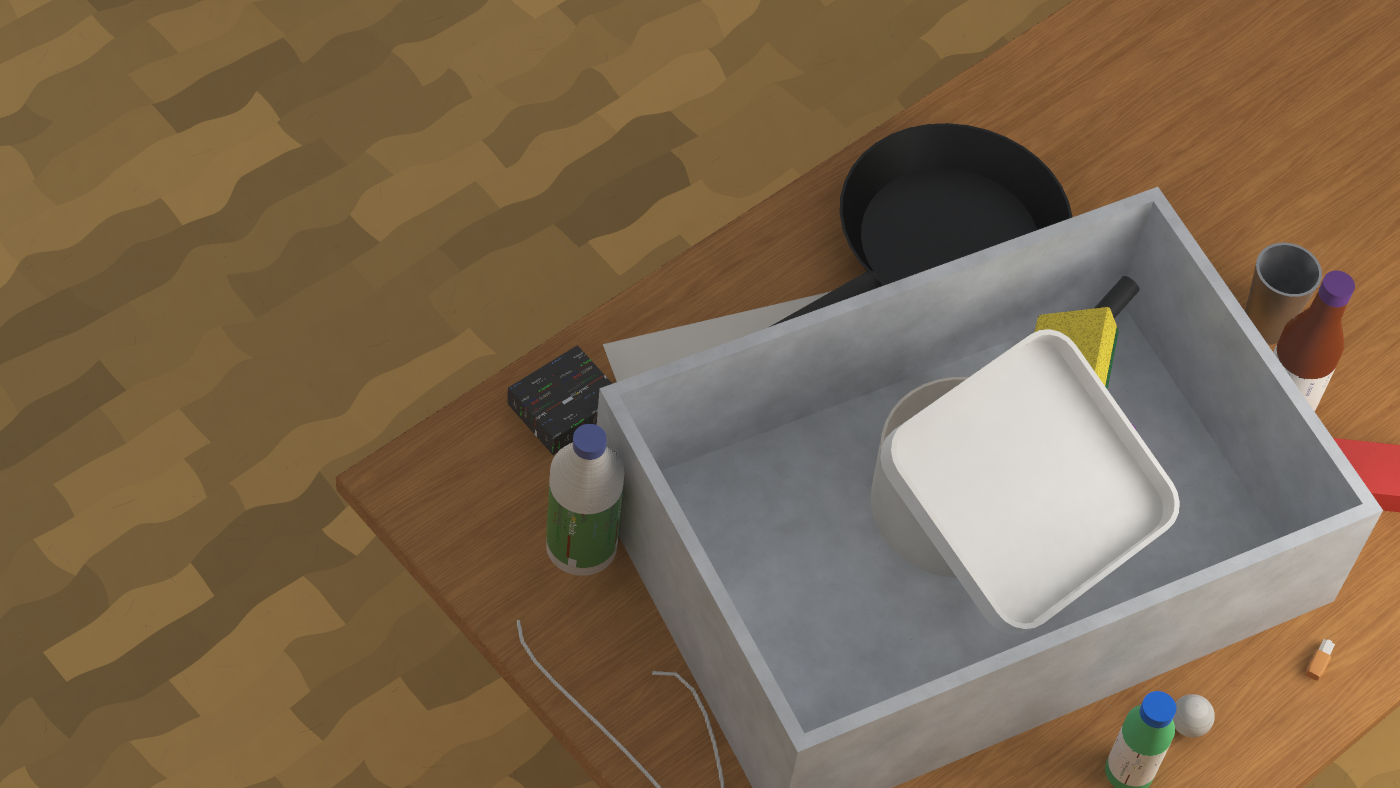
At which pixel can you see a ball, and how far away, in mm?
(1193, 716), 2574 mm

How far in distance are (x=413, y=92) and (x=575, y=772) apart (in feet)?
3.331

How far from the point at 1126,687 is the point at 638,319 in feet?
1.995

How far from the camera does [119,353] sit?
11.427 ft

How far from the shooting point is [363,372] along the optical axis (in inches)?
137.58

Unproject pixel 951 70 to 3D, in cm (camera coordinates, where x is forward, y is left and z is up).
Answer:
(383.4, -34.3, 44.1)

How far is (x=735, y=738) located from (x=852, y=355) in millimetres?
402

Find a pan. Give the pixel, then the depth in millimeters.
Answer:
(939, 202), 2920 millimeters

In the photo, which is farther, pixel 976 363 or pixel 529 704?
pixel 976 363

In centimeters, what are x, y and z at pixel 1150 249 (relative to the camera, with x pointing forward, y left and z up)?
(277.0, -44.4, 14.2)

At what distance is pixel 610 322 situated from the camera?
2811mm

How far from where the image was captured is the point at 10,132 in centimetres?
365.7

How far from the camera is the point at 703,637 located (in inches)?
99.40

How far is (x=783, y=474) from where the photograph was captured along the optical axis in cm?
272.5

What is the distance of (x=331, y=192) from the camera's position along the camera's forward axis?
3643 millimetres

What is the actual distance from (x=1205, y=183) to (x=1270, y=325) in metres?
0.213

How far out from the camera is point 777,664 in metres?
2.610

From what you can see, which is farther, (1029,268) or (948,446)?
(1029,268)

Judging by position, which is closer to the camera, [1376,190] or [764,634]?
[764,634]
